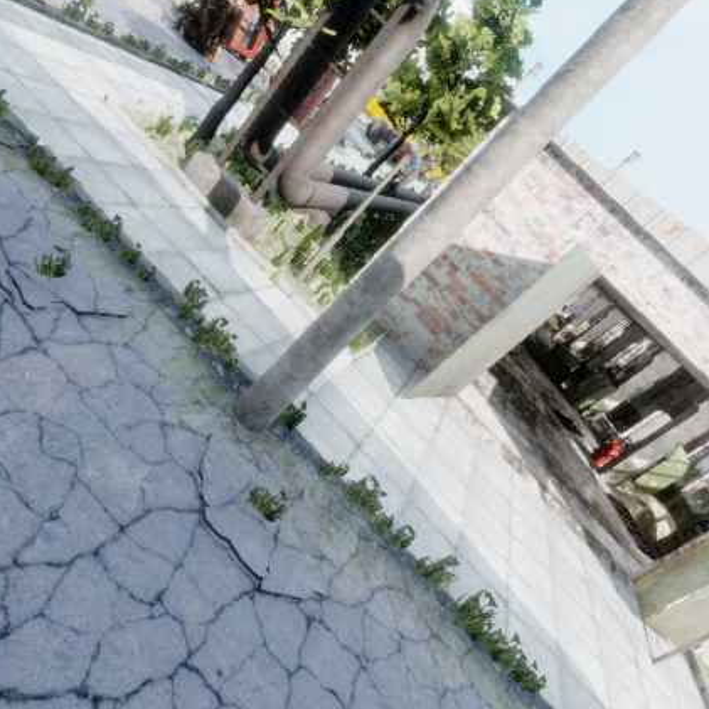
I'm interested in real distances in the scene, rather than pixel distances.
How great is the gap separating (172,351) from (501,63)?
2108 cm

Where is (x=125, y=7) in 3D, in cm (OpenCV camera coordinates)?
(-751, -1131, 1703)

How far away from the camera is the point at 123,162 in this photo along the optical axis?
880 cm

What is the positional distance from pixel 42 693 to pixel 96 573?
0.83 meters

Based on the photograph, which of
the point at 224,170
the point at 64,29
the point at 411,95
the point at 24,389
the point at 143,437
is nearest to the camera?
the point at 24,389

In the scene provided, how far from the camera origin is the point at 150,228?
7.88m

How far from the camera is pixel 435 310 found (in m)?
12.2

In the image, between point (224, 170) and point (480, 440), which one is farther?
point (480, 440)

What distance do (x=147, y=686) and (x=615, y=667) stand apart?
8145mm

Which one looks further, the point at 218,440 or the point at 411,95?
the point at 411,95

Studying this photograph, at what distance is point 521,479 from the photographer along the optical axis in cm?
1209

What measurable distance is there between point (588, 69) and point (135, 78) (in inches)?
451

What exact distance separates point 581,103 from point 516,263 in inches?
274

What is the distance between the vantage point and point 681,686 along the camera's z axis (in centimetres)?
1031

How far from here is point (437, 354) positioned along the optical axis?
487 inches

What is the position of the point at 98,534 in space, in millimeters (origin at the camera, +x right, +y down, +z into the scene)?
(-1953, 1369, 3919)

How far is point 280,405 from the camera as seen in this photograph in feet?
19.8

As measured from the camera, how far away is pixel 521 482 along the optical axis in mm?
11927

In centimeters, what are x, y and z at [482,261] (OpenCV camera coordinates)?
(264, -195, 1169)

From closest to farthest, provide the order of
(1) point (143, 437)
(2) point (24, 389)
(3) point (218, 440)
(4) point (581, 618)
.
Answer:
(2) point (24, 389) → (1) point (143, 437) → (3) point (218, 440) → (4) point (581, 618)

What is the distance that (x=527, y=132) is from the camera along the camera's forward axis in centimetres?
477

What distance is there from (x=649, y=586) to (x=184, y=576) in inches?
429

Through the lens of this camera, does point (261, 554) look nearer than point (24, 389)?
No
